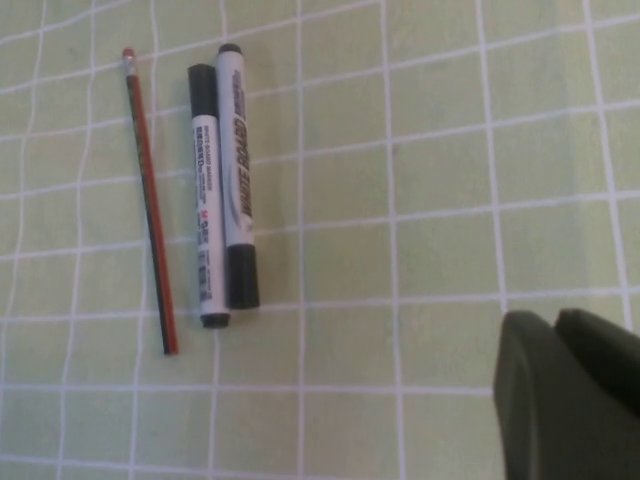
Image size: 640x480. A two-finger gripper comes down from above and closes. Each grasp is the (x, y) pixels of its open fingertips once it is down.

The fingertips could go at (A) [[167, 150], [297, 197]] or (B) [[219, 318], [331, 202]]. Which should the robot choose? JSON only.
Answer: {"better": "A", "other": "finger_hits_object"}

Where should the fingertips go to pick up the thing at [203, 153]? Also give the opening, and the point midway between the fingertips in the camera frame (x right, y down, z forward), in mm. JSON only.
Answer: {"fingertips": [[185, 193], [272, 172]], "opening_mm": 53, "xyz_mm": [-46, -35, 328]}

